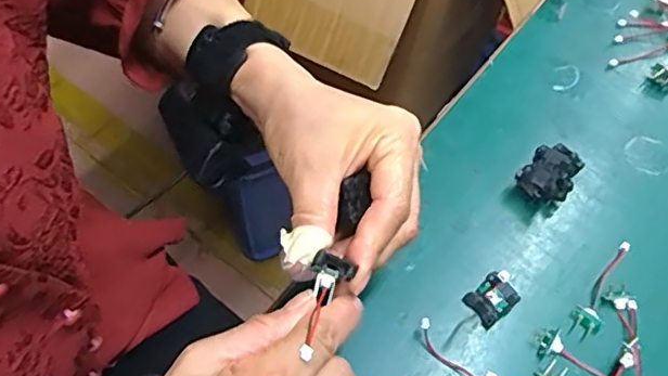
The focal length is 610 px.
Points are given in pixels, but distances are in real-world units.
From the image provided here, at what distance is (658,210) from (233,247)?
2.804 ft

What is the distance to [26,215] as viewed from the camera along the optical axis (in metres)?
0.25

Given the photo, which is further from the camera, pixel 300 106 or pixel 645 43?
pixel 645 43

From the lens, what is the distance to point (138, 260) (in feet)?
1.60

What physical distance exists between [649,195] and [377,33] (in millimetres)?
260

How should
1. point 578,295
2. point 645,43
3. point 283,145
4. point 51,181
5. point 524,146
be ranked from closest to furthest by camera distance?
point 51,181 → point 283,145 → point 578,295 → point 524,146 → point 645,43

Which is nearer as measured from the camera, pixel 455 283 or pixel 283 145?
pixel 283 145

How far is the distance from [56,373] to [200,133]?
14.9 centimetres

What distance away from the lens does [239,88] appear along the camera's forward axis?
0.34m

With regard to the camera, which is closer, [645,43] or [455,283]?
[455,283]

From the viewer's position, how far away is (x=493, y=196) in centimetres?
37.1

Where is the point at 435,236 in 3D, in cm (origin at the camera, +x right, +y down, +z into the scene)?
(5.9, 2.8, 35.4)

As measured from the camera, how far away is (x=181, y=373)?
0.23 metres

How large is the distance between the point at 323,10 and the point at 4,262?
371 mm

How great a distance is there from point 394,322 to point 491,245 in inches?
2.95

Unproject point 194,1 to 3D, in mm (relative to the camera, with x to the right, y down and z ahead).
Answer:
(-79, -106, 348)

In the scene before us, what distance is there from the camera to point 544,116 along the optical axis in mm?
404

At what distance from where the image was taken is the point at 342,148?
28.7cm

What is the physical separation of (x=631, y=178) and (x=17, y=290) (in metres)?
0.35

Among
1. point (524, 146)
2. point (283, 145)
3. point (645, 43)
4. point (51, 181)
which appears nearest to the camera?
point (51, 181)

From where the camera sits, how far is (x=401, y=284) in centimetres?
33.8

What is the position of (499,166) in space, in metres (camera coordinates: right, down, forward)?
(0.103, -0.014, 0.383)

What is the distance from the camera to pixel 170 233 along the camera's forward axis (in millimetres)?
519
